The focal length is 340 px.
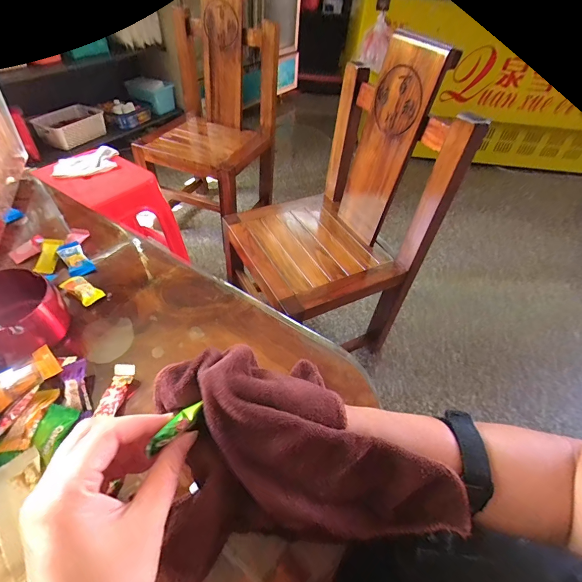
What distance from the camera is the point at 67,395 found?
0.956 ft

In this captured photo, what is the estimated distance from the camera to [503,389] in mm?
1200

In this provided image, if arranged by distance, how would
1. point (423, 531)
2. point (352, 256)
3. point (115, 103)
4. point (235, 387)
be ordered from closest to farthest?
point (235, 387) < point (423, 531) < point (352, 256) < point (115, 103)

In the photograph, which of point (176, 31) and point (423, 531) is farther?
point (176, 31)

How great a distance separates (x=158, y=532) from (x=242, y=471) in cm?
5.5

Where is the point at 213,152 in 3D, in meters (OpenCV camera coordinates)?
(-0.389, -0.695, 1.701)

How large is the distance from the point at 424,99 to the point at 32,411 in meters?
0.88

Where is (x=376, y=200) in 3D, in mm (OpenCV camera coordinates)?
(256, -271, 1015)

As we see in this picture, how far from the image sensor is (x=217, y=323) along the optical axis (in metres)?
0.37

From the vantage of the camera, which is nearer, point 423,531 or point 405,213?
point 423,531

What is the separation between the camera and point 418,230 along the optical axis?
3.038ft

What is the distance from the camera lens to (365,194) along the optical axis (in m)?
1.04

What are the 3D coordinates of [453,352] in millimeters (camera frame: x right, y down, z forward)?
(635, 241, 1322)

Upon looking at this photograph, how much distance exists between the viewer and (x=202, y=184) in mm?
2026

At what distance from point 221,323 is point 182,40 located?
1608 mm

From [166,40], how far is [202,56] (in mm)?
1085

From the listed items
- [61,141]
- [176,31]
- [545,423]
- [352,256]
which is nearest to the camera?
[352,256]

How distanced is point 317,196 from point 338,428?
3.663 ft

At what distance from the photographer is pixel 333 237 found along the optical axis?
3.487 feet

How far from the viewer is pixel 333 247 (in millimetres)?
1022

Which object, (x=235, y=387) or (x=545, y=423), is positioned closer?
(x=235, y=387)

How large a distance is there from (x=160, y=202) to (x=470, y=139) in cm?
91.4

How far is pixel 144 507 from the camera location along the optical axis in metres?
0.18
